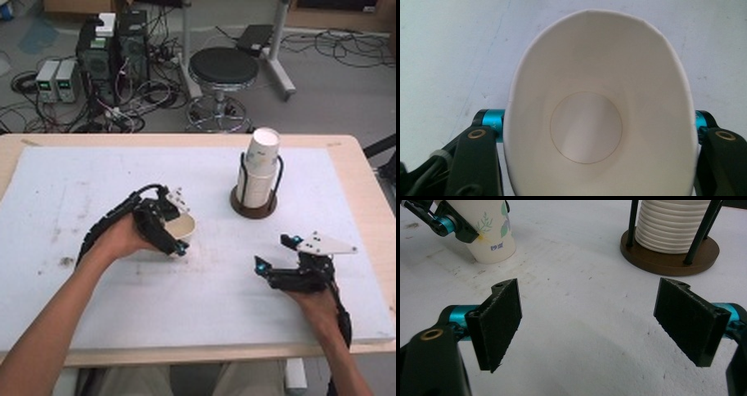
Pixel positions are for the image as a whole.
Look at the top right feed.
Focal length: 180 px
Input: What's the depth of point (712, 73) in this frame? Report lengths in mm. Roughly is fine.
Output: 141
Input: What's the depth to the white paper cup at (597, 105)? Report lengths in mm. Roughly is fine.
Output: 120
Input: Estimate the distance from the camera to point (598, 104). Report lengths in mm. Roughly is fine.
Output: 120
Input: Which is closer to where the photo was taken from, point (446, 86) or point (606, 128)?
Output: point (606, 128)
Input: What's the distance from my viewpoint to point (415, 142)? Report lengths in mm. Roughly is fine.
Output: 140
Input: Report the point-to-point distance between point (572, 99) and point (606, 128). Report lengths in mm. Roughly is fine.
Output: 30
Input: Which of point (420, 14) and point (572, 99) is the camera farther from?
Output: point (420, 14)
